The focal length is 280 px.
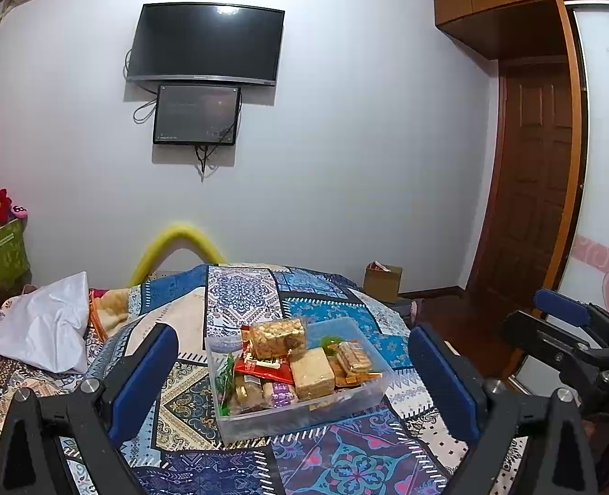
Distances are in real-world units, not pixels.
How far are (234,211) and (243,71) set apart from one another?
2.284ft

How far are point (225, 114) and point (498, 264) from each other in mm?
2053

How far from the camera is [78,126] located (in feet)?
3.194

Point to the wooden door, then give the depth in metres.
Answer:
(532, 177), 1.430 metres

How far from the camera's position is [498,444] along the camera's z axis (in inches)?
1.78

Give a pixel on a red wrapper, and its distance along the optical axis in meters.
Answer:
(263, 367), 0.372 meters

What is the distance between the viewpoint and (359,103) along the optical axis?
1401 mm

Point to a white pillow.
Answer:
(48, 323)

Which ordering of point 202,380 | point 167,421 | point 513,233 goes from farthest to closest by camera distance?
point 513,233
point 202,380
point 167,421

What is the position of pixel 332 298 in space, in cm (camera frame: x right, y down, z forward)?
(7.0, 12.7, 70.2)

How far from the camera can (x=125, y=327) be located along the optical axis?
1.732 feet

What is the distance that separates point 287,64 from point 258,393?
1424 mm

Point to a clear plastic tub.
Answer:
(303, 422)

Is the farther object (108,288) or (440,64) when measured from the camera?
(440,64)

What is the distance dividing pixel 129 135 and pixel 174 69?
38.1cm

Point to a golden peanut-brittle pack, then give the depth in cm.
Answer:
(277, 339), 37.3 cm

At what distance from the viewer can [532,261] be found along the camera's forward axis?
57.63 inches

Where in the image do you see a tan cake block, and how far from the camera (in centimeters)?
(313, 372), 36.7 centimeters

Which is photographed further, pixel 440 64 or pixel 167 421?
pixel 440 64

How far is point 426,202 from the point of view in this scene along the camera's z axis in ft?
5.790

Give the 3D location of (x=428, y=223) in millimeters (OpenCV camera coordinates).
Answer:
(859, -164, 1830)

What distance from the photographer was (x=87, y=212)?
3.710 ft

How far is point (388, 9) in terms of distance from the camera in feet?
4.040
